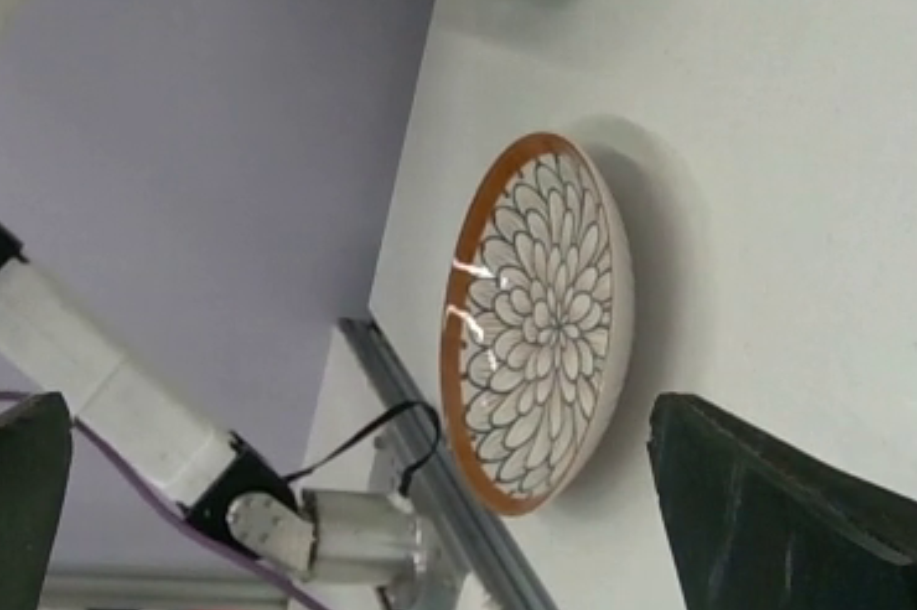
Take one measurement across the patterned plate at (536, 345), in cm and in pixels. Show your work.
Physical size ~ 19.1 cm
Edges: (519, 513), (556, 138)
Size in pixels = sqrt((556 - 519)**2 + (513 - 138)**2) = 377 px
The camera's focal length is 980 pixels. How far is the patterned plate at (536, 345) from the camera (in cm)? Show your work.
Distance = focal length * physical size / size in pixels = 980 * 19.1 / 377 = 49.6 cm
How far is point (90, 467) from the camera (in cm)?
93.2
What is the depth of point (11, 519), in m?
0.122
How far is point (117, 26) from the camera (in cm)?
80.8
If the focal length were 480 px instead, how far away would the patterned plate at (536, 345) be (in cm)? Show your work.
Distance = focal length * physical size / size in pixels = 480 * 19.1 / 377 = 24.3 cm
